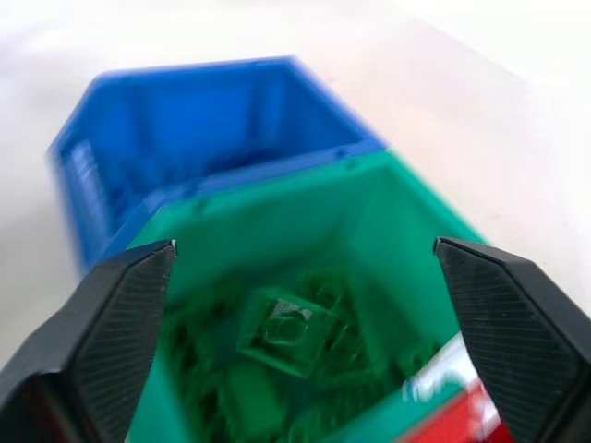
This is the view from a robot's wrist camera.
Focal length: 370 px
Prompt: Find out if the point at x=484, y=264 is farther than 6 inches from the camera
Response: no

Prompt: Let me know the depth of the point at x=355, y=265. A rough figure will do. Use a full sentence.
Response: The camera sees the point at x=355, y=265 at a depth of 9 inches.

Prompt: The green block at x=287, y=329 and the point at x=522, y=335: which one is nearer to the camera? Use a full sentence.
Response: Of the green block at x=287, y=329 and the point at x=522, y=335, the shallower in depth is the point at x=522, y=335.

